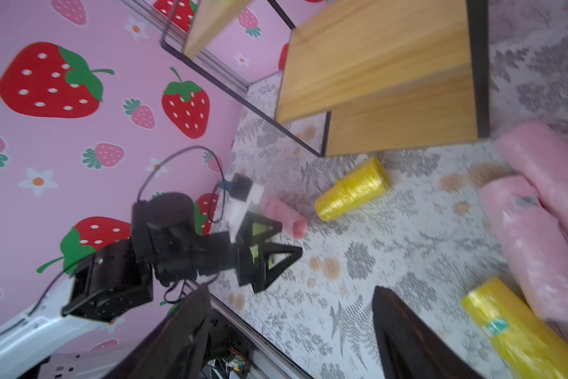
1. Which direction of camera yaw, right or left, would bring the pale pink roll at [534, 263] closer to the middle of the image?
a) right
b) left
a
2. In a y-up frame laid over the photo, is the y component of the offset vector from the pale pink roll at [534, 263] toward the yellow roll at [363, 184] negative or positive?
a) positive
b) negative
a
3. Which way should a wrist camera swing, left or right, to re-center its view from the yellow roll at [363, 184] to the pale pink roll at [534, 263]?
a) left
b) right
b
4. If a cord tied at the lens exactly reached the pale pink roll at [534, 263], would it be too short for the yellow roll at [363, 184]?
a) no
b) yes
b
